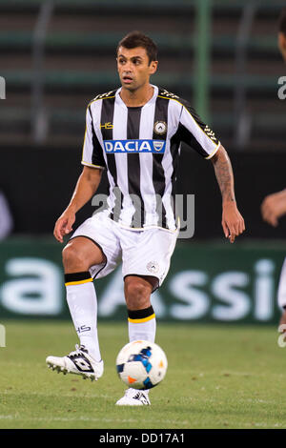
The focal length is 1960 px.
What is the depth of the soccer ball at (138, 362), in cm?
1094.5
